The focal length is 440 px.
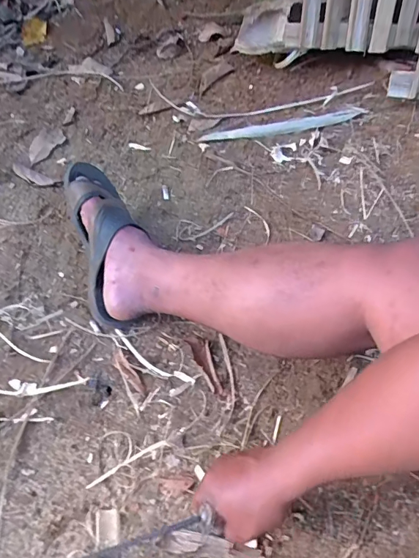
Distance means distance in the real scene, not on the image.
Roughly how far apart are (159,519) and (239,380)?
20.2cm

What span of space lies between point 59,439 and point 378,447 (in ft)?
1.376

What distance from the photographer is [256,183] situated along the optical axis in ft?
2.587

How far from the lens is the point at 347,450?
14.72 inches

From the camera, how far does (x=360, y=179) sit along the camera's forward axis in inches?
30.97

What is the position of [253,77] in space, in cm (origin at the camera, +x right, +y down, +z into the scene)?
(9.3, -43.0, 94.4)

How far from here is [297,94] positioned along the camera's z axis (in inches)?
35.37

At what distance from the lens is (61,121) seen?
91.0 cm

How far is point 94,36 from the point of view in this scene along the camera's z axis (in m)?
1.136

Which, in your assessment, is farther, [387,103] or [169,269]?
[387,103]

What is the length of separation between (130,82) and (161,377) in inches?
26.98

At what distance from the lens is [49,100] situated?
955 mm

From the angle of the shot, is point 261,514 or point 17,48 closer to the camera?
point 261,514

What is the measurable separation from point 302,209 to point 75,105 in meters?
0.542

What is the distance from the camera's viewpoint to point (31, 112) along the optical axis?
36.63 inches

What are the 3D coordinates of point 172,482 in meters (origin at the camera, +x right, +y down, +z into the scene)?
(-0.046, 0.254, 0.551)

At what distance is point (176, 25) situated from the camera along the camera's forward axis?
113.3 cm

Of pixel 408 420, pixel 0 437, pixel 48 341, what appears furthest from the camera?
pixel 48 341

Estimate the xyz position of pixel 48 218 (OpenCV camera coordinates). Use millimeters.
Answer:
(-284, -107, 780)

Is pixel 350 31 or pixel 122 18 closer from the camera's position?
pixel 350 31

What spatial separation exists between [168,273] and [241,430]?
0.232m

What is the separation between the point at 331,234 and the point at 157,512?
0.490m

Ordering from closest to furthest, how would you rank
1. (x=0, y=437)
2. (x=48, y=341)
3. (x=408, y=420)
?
(x=408, y=420) < (x=0, y=437) < (x=48, y=341)
